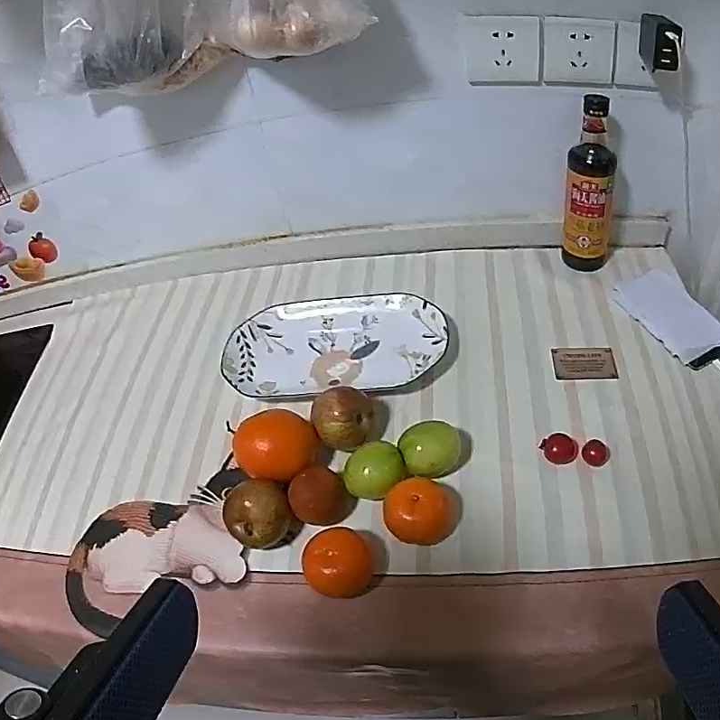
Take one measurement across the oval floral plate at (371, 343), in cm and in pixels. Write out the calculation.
Actual span: about 27.7 cm
Edges: (222, 355), (447, 336)
Span in the image = sqrt((447 - 222)^2 + (355 - 336)^2) = 226 px
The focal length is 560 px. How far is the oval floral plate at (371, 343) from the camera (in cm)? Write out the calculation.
Depth = focal length * actual span / span in the image = 560 * 27.7 / 226 = 68.6 cm
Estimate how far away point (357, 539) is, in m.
0.482
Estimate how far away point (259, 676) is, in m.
0.495
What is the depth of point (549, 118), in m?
0.614
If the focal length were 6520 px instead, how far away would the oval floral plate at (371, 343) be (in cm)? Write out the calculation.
Depth = focal length * actual span / span in the image = 6520 * 27.7 / 226 = 799.1 cm
